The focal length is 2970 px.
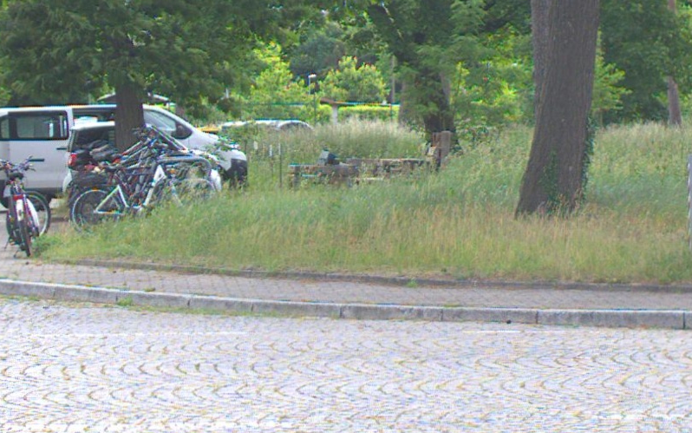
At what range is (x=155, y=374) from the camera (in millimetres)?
17033

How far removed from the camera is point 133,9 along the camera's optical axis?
43.7 m

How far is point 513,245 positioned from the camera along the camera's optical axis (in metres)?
27.1

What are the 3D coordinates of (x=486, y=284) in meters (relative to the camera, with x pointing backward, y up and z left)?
(-25.23, -0.57, -1.19)

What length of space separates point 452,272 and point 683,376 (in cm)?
904

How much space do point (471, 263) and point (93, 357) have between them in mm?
8079

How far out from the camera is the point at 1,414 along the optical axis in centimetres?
1505

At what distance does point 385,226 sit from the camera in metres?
31.6

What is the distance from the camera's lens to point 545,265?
998 inches

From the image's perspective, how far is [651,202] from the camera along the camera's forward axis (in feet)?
105

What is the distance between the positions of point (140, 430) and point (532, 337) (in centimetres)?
615

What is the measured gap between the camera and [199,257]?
28375 millimetres

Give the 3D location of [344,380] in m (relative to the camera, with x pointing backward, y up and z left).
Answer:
(-16.78, -0.92, 0.01)

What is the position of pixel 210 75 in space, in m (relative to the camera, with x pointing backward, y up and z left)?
(-44.18, 2.09, 2.02)

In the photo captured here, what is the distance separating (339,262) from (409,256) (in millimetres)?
703

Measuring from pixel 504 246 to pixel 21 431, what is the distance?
12823 mm

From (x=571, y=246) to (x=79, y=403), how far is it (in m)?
11.7

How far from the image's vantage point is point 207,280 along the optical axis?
26800mm
